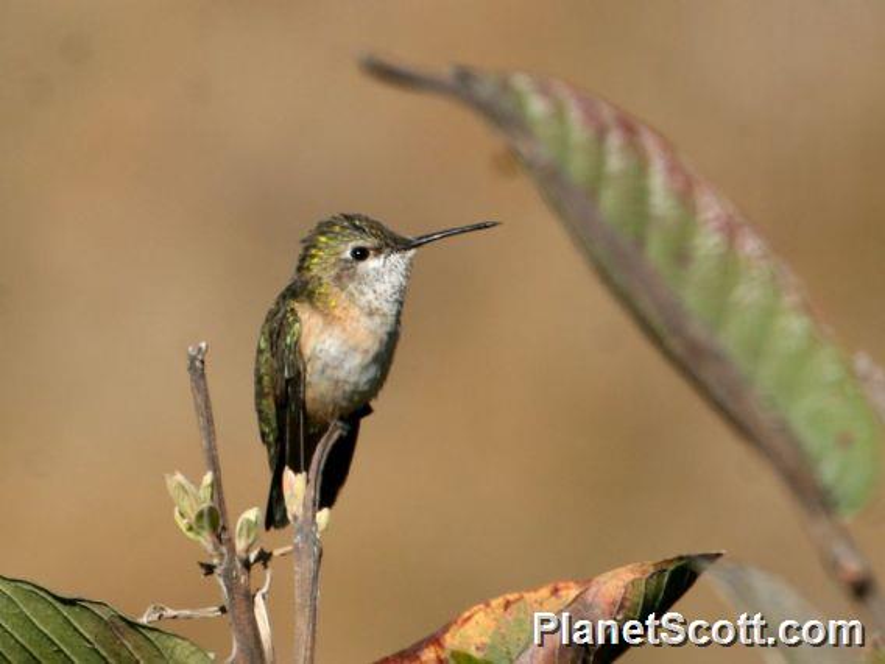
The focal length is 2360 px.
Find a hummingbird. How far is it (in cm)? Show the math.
Position in the image: (331, 345)
Edges: (265, 526), (374, 220)
Size in the image = sqrt((374 - 265)^2 + (526 - 220)^2) = 325 px
Real size: about 5.8 cm
Depth = focal length * real size / size in the image = 2360 * 5.8 / 325 = 42.1 cm
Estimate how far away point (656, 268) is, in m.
0.20
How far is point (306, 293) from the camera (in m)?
0.43
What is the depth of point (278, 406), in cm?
41.8
